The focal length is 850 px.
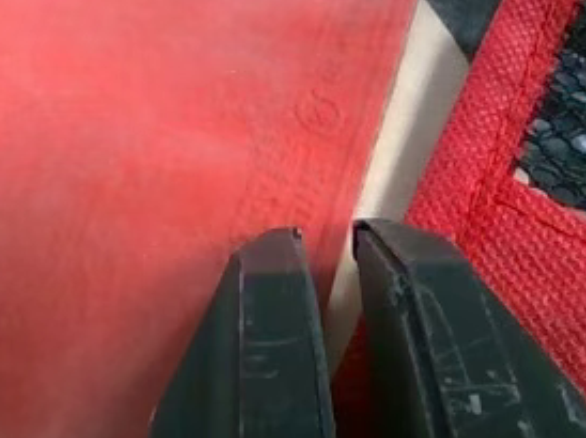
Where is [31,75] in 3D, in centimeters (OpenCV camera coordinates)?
(-3.8, -2.1, 12.0)

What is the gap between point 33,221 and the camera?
0.11 m

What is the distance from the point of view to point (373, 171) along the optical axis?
116 millimetres

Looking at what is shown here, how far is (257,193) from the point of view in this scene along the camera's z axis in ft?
0.37

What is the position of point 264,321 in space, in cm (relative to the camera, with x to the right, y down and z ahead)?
(-0.3, 0.9, 7.6)

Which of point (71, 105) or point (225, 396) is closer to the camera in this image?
point (225, 396)

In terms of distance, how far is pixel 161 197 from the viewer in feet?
0.36

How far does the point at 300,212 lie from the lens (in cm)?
11.2

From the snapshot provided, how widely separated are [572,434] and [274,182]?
5.6 centimetres

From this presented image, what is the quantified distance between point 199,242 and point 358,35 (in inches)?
1.68

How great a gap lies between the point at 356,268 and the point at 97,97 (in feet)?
0.14

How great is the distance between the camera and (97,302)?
102 mm

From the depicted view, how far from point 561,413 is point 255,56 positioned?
74 millimetres

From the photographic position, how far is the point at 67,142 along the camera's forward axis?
0.11 meters

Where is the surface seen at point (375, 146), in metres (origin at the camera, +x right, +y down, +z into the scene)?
(0.011, -0.010, 0.118)

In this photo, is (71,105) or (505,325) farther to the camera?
(71,105)

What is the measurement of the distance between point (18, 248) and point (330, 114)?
0.153 ft

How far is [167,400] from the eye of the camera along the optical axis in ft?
0.24

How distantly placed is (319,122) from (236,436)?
63 millimetres

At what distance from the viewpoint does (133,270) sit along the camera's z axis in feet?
0.34

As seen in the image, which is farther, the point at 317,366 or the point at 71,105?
the point at 71,105
